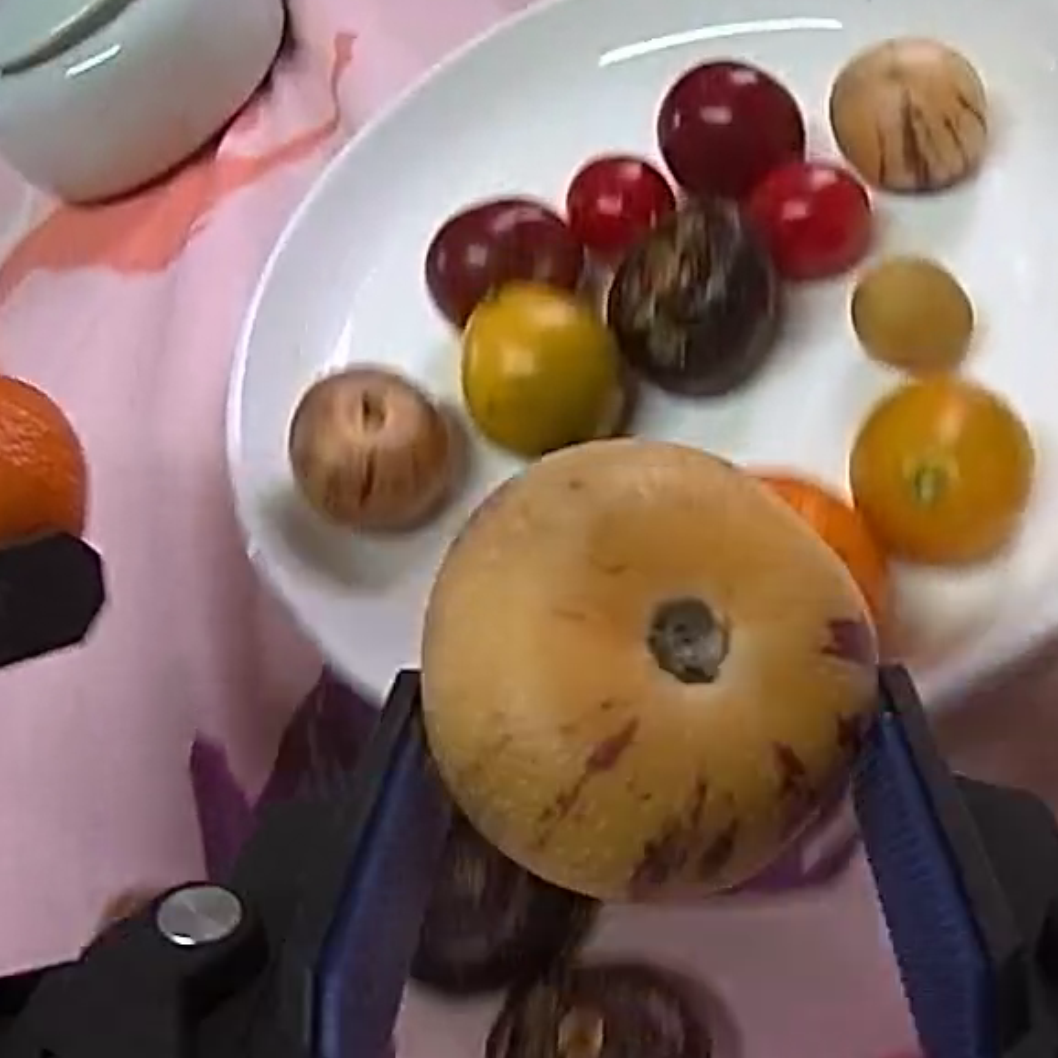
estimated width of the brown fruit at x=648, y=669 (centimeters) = 4.6
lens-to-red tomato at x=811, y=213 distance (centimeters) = 27.2
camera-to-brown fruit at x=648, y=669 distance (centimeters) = 10.3
